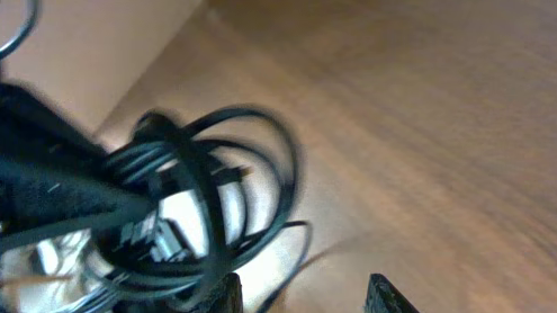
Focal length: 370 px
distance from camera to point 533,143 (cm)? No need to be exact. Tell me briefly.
Point 533,143 has a depth from the camera of 38 centimetres.
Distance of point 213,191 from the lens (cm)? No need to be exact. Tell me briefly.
The camera sees point 213,191 at a depth of 16 centimetres.
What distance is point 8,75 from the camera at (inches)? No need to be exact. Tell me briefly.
Measured from the camera, point 8,75 is 28 inches away.
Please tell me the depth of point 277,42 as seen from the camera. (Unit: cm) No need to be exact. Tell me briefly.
The z-distance from the camera to point 277,42 is 66 centimetres.
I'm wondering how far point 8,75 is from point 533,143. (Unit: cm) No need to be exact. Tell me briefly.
The distance of point 533,143 from point 8,75 is about 85 centimetres.
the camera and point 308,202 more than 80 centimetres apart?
No
